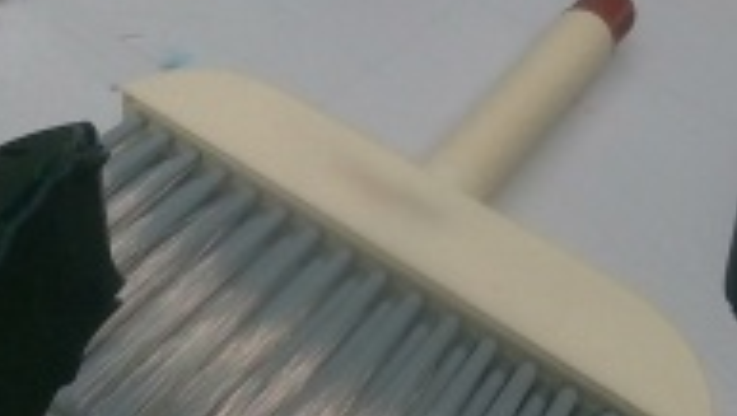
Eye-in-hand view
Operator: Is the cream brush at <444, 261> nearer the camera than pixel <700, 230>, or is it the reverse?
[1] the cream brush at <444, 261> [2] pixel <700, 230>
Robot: [1]
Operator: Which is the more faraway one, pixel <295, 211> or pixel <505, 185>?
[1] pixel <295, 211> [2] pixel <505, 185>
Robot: [2]
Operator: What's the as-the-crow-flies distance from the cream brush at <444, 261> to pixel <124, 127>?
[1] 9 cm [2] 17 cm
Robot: [1]
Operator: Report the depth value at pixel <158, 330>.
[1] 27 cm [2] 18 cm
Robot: [2]
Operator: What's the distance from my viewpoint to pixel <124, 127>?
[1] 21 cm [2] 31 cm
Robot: [1]
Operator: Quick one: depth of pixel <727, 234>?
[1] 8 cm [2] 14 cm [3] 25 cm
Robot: [3]
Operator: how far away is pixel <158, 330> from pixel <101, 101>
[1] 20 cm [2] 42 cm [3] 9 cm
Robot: [3]
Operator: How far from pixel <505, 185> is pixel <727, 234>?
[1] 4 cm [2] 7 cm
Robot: [2]
